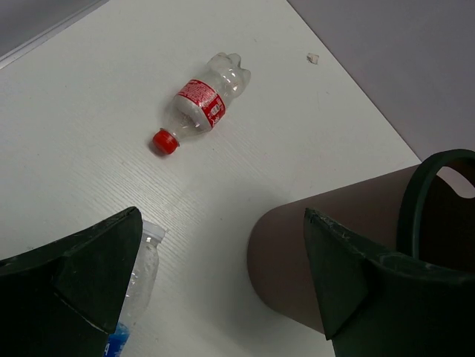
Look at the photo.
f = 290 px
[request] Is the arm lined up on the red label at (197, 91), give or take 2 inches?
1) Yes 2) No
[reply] 2
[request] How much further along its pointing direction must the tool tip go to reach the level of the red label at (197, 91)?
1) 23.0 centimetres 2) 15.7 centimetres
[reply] 1
